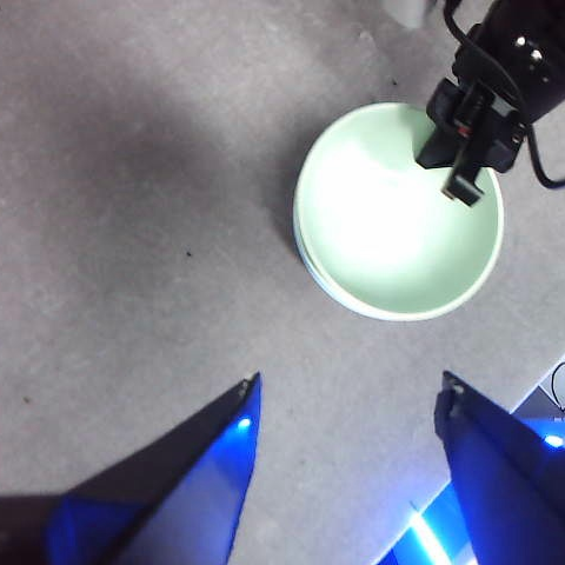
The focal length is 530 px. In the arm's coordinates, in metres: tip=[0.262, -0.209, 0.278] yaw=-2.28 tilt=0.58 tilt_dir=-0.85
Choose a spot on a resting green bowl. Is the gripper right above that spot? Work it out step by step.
Resting green bowl: pixel (400, 252)
Where the gripper would land: (316, 399)
Error right in the picture ≈ 0.064 m
Error up in the picture ≈ 0.111 m
Picture right, in the arm's axes = (cos(yaw), sin(yaw)) = (cos(-2.28), sin(-2.28)) = (-0.651, -0.759)
Picture up, in the arm's axes = (-sin(yaw), cos(yaw)) = (0.759, -0.651)
Move = error right × picture right + error up × picture up = 0.064 × (-0.651, -0.759) + 0.111 × (0.759, -0.651) = (0.043, -0.121) m
New position = tip + move = (0.262, -0.209) + (0.043, -0.121) = (0.305, -0.330) m
Distance to move = √(0.043² + (-0.121)²) = 0.128 m
Lined up (within 0.02 m)? 0.128 ≥ 0.02, so no
